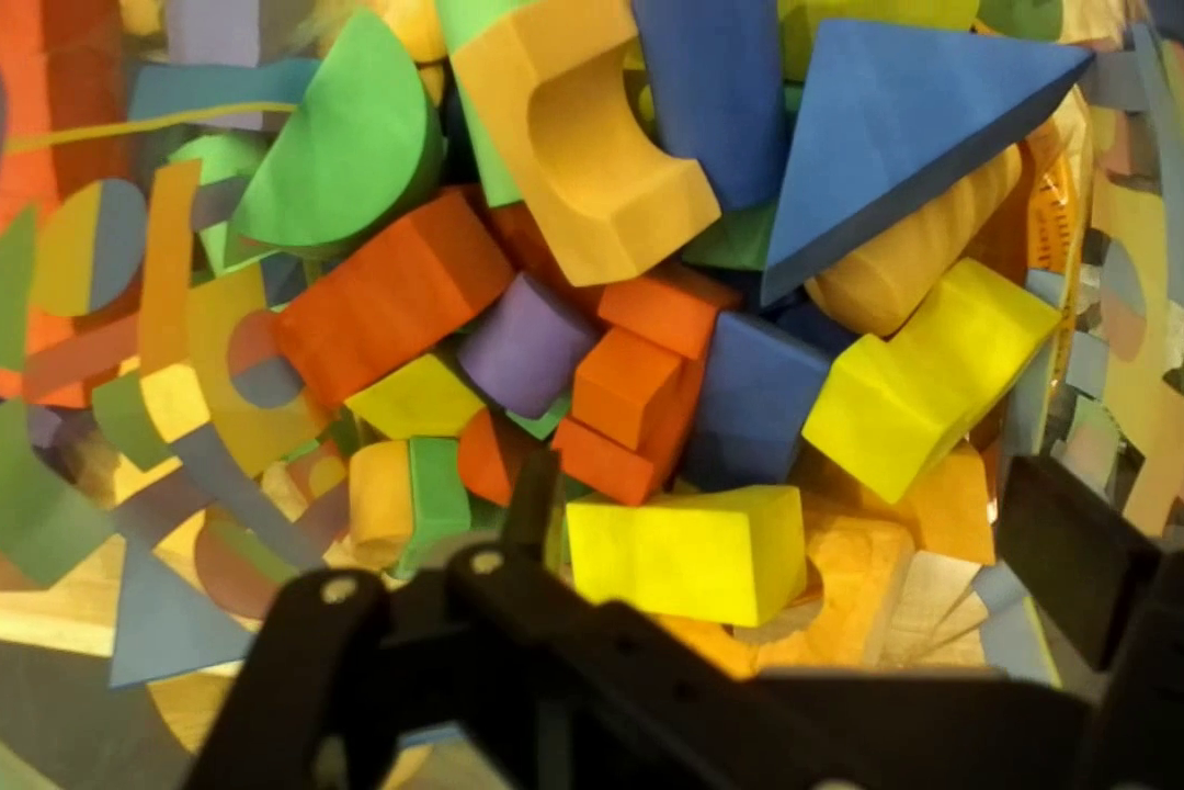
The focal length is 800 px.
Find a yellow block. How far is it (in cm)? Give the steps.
Pixel: (696, 555)
Opposite edges: (574, 571), (803, 551)
Size in the image = √((803 − 574)² + (571 − 551)²) = 230 px
Real size ≈ 8.0 cm
Depth = focal length × real size ÷ size in the image = 800 × 8.0 ÷ 230 = 27.8 cm
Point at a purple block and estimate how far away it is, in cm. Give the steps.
Pixel: (526, 349)
Opposite edges: (491, 396), (565, 305)
Size in the image = √((565 − 491)² + (396 − 305)²) = 117 px
Real size ≈ 3.9 cm
Depth = focal length × real size ÷ size in the image = 800 × 3.9 ÷ 117 = 26.7 cm
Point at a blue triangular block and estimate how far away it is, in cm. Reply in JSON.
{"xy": [925, 97], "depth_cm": 21.2}
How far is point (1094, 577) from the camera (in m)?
0.128
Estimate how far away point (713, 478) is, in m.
0.284
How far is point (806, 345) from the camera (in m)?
0.248
